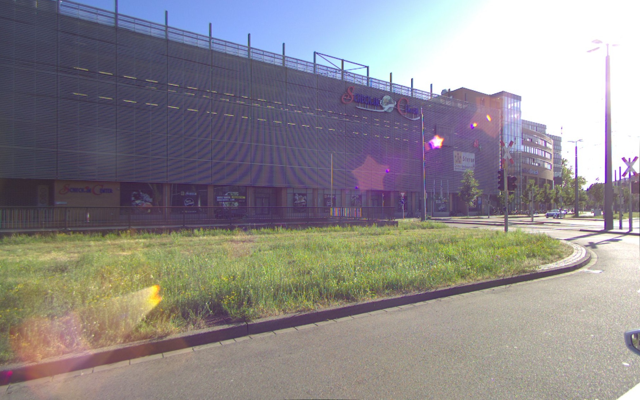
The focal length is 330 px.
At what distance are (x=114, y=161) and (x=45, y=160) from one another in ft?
20.3

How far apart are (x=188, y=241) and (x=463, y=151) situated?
67977 millimetres

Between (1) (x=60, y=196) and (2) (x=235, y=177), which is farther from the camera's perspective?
(2) (x=235, y=177)

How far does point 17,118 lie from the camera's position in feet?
111

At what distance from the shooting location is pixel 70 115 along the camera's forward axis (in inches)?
1416

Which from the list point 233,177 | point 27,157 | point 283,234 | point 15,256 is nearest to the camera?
point 15,256

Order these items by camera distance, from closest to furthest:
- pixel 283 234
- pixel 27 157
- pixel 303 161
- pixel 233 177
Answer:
pixel 283 234
pixel 27 157
pixel 233 177
pixel 303 161

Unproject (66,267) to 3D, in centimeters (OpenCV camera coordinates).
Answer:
(-581, 141, 745)

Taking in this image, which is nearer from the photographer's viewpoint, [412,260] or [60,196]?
[412,260]

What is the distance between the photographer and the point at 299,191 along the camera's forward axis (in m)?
50.8

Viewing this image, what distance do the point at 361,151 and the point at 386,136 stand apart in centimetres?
599

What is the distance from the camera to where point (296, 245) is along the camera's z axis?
34.9ft

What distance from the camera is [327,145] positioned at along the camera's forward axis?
5271 cm

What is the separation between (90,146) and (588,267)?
4408cm

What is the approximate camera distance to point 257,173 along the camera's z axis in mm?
46915

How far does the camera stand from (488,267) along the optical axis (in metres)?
7.53

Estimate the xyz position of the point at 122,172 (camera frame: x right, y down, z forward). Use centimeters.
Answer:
(-2350, -333, 3860)

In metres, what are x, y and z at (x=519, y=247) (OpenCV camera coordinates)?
(6.12, 1.34, 10.19)

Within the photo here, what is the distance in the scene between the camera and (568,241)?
42.7 ft

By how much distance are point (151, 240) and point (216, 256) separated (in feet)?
21.5

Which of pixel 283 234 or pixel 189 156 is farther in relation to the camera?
pixel 189 156

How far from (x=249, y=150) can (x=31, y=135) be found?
23.5 meters

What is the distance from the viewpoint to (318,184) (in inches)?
2039
